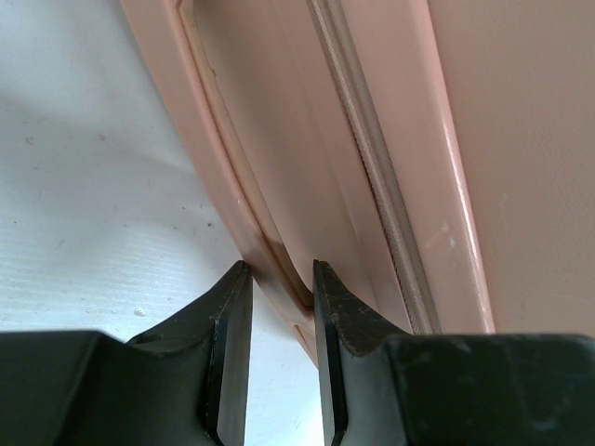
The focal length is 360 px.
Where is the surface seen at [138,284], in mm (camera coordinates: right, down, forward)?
(-75, 26, 167)

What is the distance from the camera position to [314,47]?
105mm

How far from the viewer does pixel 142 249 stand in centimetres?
16.8

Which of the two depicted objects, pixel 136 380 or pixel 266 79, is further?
pixel 266 79

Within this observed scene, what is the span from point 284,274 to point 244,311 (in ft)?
0.10

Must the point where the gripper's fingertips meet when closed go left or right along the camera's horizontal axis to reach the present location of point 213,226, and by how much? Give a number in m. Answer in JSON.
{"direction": "left", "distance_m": 0.041}

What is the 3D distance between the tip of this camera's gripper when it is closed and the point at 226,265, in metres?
0.06

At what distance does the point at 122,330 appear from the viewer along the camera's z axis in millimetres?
162

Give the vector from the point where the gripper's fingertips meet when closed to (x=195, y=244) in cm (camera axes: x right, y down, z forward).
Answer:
(-4.8, -0.8, 3.9)

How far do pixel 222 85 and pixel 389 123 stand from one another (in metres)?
0.06

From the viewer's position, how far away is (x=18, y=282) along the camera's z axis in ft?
0.44

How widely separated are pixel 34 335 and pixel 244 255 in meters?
0.11

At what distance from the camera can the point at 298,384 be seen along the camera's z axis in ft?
0.81

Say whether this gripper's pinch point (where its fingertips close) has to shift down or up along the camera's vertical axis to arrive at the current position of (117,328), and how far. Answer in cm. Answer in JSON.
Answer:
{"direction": "down", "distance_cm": 2.8}

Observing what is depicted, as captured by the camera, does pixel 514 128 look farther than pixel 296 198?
No

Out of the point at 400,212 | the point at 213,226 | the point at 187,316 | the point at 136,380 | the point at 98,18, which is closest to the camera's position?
the point at 136,380

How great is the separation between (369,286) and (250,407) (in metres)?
0.13

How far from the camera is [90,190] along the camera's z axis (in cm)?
15.1

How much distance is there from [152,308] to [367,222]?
4.39 inches

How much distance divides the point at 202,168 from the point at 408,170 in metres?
0.07

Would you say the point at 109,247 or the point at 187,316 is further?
the point at 109,247

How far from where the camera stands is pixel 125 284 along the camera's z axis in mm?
163

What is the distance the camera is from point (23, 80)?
0.14 metres

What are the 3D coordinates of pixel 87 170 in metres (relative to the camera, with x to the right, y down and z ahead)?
(-0.089, -0.024, 0.151)

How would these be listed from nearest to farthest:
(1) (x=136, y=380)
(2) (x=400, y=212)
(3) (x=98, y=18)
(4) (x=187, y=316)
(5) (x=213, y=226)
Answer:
1. (1) (x=136, y=380)
2. (4) (x=187, y=316)
3. (2) (x=400, y=212)
4. (3) (x=98, y=18)
5. (5) (x=213, y=226)

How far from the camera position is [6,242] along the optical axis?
0.13 meters

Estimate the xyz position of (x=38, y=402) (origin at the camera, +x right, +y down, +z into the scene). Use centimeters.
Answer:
(-2.2, 1.5, 3.0)
